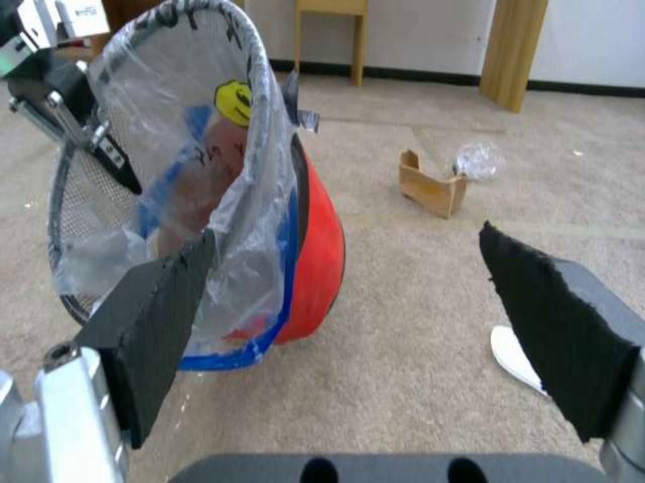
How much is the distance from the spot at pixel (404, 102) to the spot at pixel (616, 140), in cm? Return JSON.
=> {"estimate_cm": 84.1}
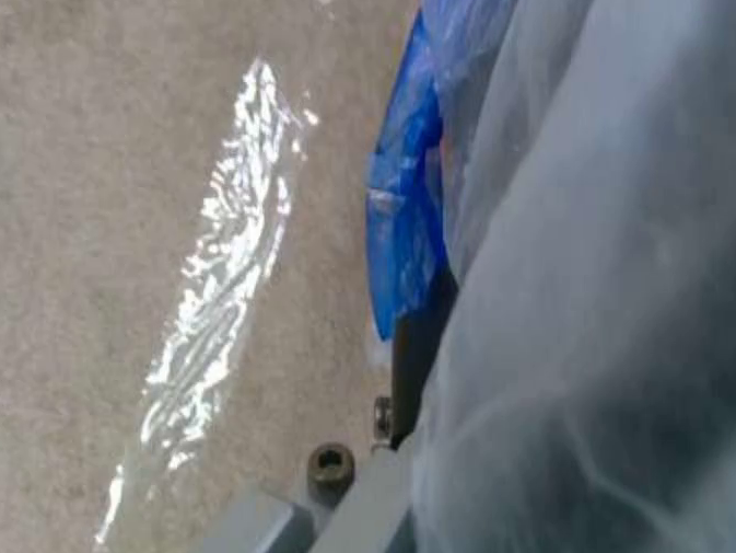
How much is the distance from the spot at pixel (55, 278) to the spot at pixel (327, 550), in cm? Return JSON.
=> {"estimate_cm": 26.4}
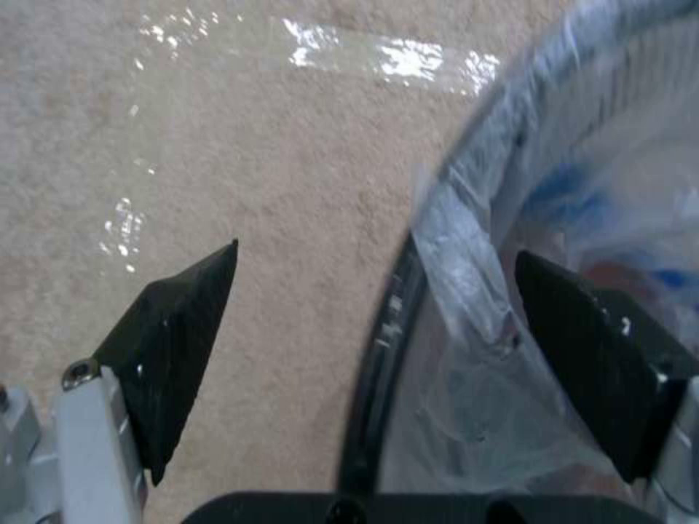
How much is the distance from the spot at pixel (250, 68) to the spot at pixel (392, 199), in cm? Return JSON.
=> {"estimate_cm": 18.1}
